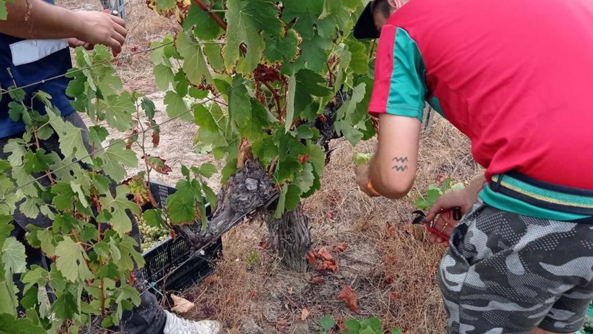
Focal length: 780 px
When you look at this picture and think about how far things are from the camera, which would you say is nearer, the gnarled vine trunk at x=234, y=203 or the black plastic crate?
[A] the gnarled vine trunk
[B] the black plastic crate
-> [A] the gnarled vine trunk
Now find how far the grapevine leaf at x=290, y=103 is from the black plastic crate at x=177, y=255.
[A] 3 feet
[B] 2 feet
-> [A] 3 feet
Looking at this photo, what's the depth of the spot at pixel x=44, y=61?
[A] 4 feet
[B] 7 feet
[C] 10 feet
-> [B] 7 feet
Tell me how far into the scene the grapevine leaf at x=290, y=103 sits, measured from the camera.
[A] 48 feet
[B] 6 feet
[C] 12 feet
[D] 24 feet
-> [B] 6 feet
